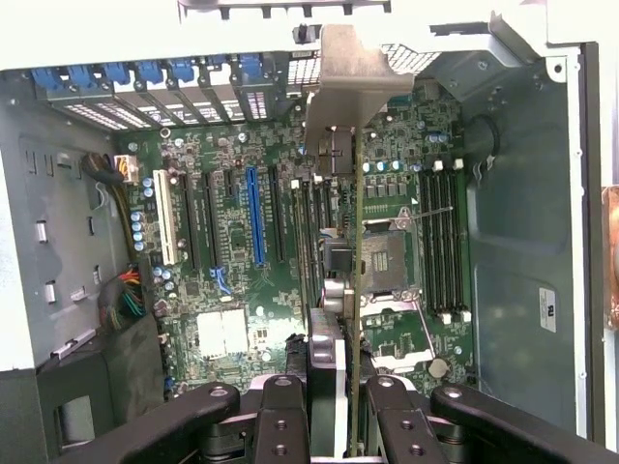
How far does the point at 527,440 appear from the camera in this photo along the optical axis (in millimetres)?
80

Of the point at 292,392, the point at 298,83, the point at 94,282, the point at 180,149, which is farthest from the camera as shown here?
the point at 180,149

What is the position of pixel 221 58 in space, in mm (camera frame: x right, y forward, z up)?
(-54, 236, 111)

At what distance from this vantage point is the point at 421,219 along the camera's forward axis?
37.2cm

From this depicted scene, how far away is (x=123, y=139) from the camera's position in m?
0.34

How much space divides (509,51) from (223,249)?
0.27 metres

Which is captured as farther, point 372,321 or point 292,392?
point 372,321

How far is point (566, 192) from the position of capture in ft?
0.76

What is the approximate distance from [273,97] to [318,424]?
0.24 m

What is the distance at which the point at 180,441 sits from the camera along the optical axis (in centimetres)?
8.5

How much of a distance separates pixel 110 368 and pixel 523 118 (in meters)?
0.34

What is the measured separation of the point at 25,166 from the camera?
22.4 centimetres

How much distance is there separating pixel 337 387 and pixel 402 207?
27.6 centimetres

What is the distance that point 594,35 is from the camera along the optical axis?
21.8cm

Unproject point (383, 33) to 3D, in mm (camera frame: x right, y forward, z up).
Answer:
(41, 208, 112)

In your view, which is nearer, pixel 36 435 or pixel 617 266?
pixel 36 435

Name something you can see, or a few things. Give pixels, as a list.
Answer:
- gpu (355, 222)

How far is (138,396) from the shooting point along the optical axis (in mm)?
287
